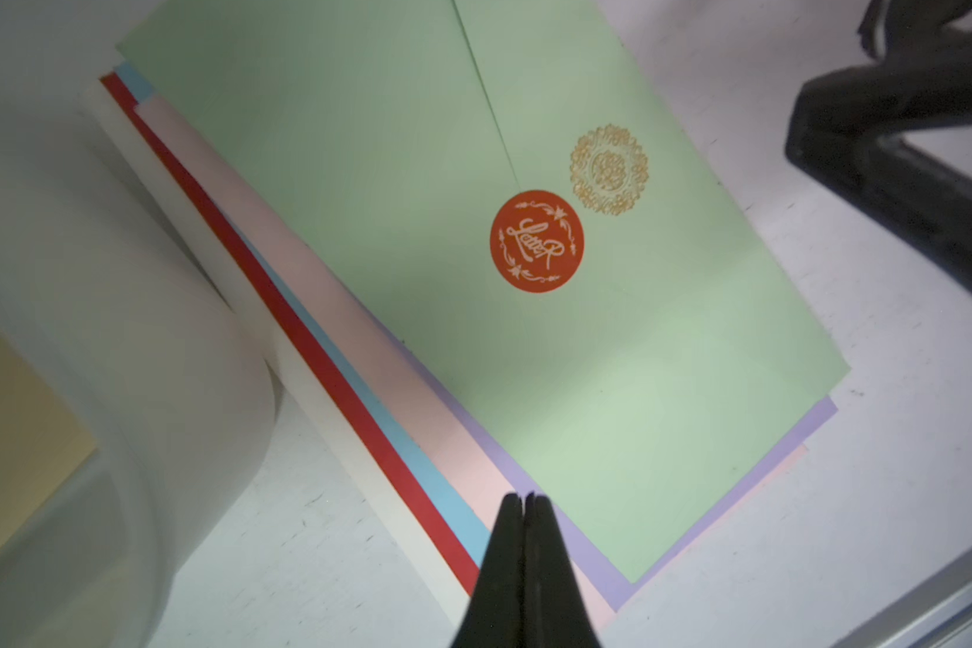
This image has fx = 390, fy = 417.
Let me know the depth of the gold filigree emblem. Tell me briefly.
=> Roughly 132 mm.
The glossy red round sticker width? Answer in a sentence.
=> It measures about 32 mm.
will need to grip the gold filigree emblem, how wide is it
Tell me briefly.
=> Around 27 mm across.
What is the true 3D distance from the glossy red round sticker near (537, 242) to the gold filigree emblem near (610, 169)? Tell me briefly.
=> 33 mm
